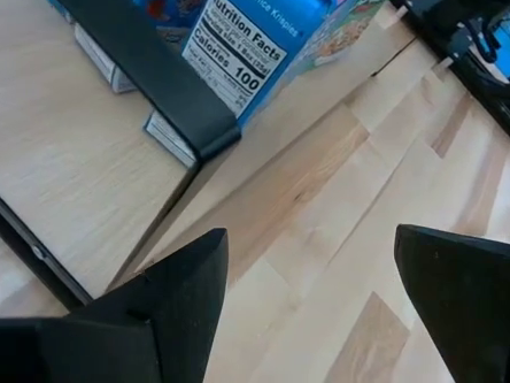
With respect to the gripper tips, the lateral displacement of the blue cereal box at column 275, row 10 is 0.4 inches left.
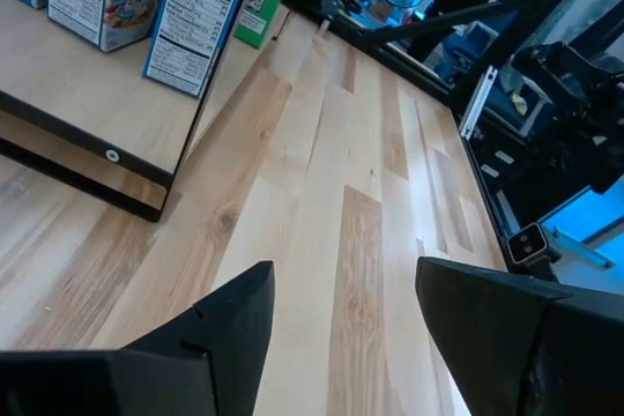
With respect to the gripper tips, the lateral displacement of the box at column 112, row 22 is 5.1 inches left.
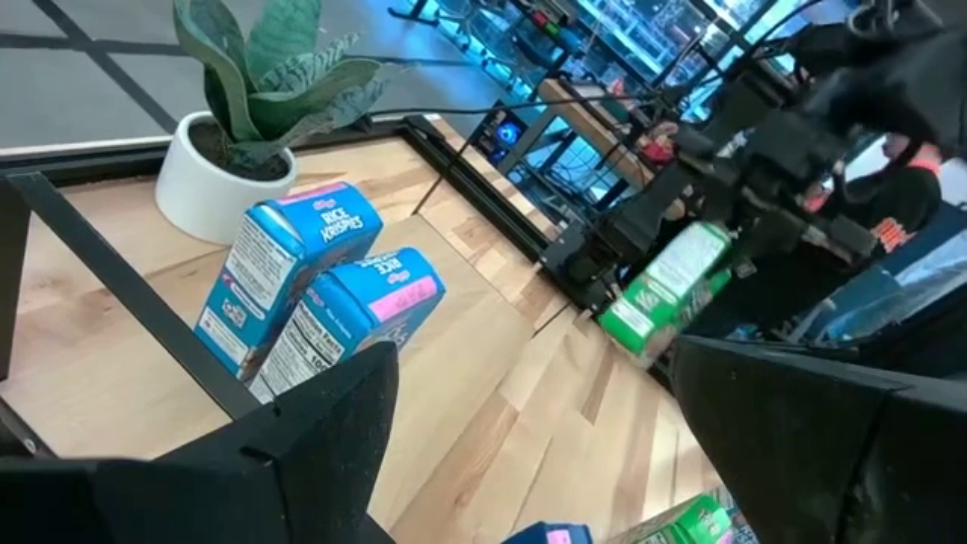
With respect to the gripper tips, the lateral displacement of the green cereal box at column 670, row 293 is 5.3 inches right.
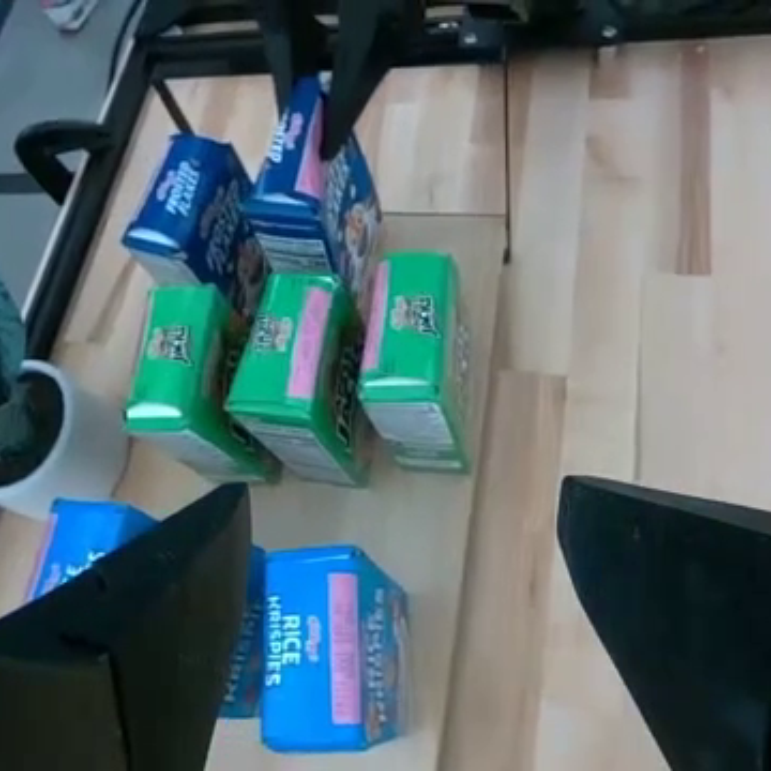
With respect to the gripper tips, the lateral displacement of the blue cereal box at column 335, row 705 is 0.5 inches left.
